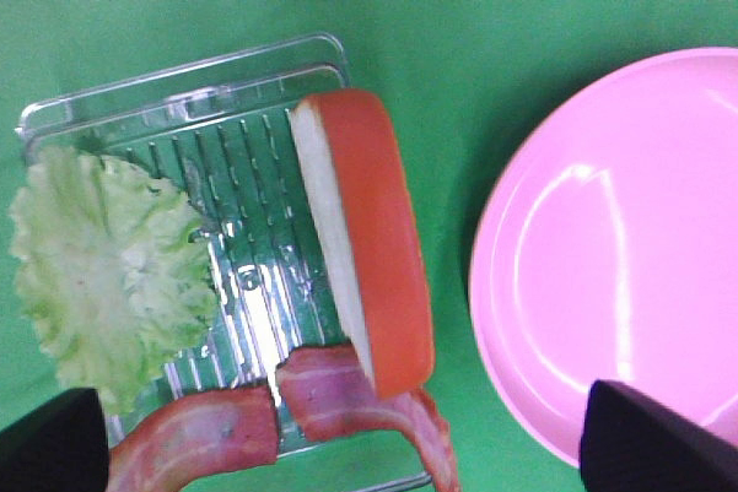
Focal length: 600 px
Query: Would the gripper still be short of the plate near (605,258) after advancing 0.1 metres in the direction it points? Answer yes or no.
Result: Yes.
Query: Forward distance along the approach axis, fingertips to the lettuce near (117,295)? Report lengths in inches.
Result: The lettuce near (117,295): 6.2 inches.
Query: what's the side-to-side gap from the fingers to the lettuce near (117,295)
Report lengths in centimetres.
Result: About 10.2 centimetres to the left.
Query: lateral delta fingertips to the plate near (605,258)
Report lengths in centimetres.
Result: It's 13.4 centimetres to the right.
